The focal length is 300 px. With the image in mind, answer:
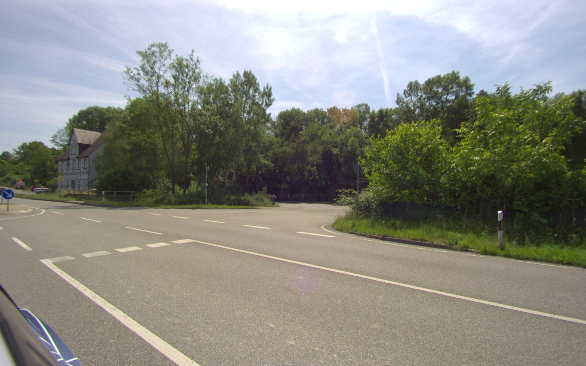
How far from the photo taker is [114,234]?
984 cm

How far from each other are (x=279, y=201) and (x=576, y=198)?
3706 centimetres

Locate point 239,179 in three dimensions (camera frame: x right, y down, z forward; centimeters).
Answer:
(-752, -32, 4695)

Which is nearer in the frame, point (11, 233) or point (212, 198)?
point (11, 233)

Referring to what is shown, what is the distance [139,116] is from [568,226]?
131 ft

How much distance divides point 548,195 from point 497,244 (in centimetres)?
331

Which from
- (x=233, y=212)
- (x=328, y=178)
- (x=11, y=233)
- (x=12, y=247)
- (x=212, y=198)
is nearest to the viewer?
(x=12, y=247)

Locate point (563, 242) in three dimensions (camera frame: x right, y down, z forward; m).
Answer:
(7.22, 1.55, 8.00)

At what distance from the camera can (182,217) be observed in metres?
16.6

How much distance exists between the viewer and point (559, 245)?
765 centimetres

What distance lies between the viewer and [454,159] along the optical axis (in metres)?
10.6

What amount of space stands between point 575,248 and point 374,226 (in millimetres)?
5482

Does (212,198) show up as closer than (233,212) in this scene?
No

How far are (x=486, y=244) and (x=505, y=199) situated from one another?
3.12 meters

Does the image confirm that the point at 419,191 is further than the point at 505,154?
Yes

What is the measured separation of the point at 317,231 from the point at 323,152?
33.9m

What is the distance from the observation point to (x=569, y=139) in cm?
980

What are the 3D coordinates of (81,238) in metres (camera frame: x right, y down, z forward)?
(-6.28, 1.66, 9.23)

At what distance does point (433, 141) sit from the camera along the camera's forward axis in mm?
10996

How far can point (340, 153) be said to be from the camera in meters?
41.3

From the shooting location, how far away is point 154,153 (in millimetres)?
39043

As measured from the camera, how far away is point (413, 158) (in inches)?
527

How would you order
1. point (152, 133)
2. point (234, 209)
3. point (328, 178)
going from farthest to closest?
point (328, 178), point (152, 133), point (234, 209)
